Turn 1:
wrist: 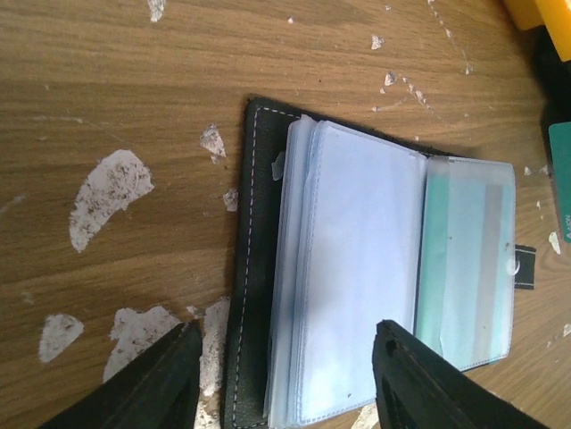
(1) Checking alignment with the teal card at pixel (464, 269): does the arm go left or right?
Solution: Right.
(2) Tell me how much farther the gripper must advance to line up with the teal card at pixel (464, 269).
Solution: Around 0.058 metres.
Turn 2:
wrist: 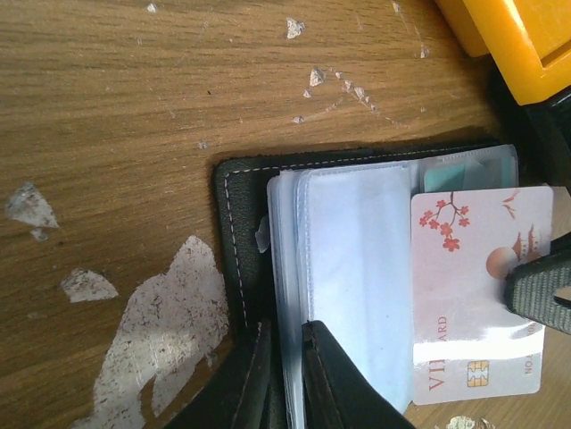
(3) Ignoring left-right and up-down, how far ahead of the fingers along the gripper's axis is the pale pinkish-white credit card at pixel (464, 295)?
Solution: Around 0.034 metres.
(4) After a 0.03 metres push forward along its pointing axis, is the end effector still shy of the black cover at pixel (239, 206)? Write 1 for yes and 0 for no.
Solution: 0
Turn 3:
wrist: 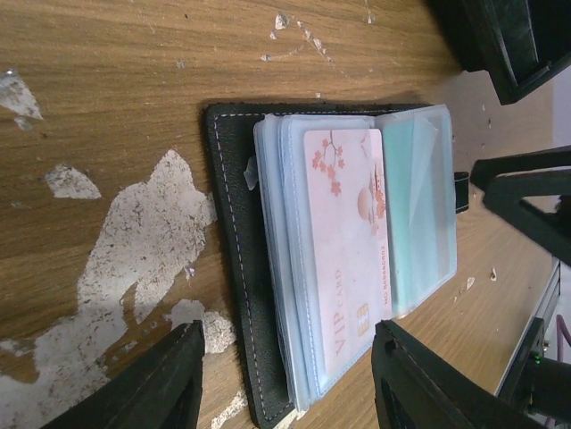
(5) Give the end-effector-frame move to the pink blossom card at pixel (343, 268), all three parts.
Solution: Right by 0.021 metres, then up by 0.000 metres, then forward by 0.036 metres.
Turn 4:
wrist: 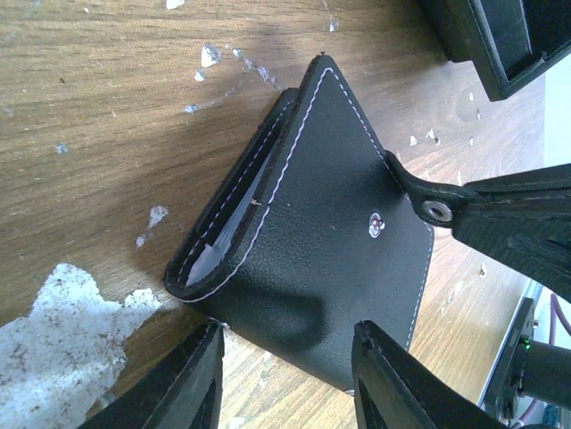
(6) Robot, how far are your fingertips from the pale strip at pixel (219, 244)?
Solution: Around 0.033 metres.
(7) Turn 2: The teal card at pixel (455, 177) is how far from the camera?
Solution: Around 0.134 metres.
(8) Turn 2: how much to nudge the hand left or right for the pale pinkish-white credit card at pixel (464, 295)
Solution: Right by 0.067 metres.
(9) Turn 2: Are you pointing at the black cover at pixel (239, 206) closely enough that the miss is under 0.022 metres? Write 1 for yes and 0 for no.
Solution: 0
